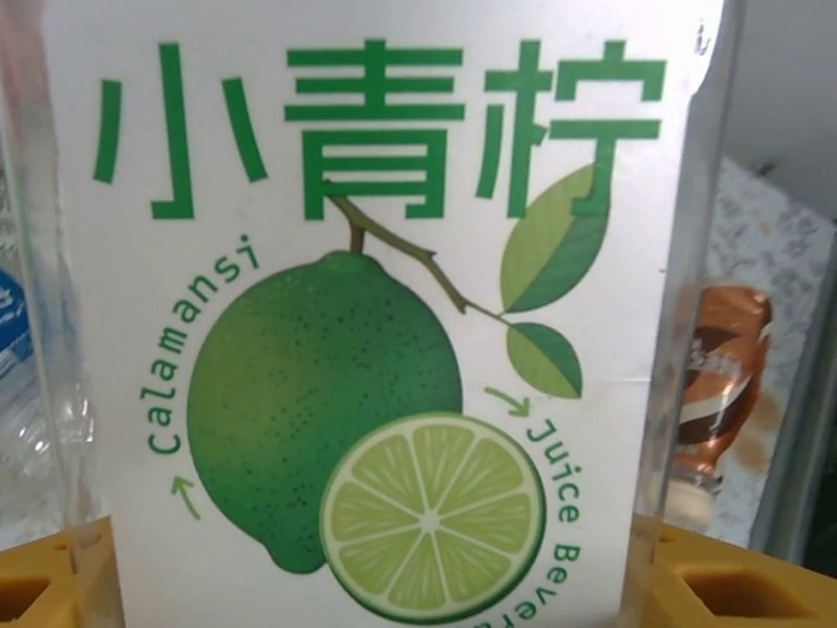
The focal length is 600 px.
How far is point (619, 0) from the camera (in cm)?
4.6
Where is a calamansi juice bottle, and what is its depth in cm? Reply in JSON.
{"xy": [371, 351], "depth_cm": 5.1}
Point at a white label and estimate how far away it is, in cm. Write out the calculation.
Pixel: (371, 283)
Endpoints: (80, 328), (655, 328)
Span in the image = 655 − 80 = 575 px
Physical span ≈ 5.0 cm
Distance from the camera = focal length × physical span / span in the image = 600 × 5.0 / 575 = 5.2 cm
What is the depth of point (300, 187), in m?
0.048
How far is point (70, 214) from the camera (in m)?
0.049
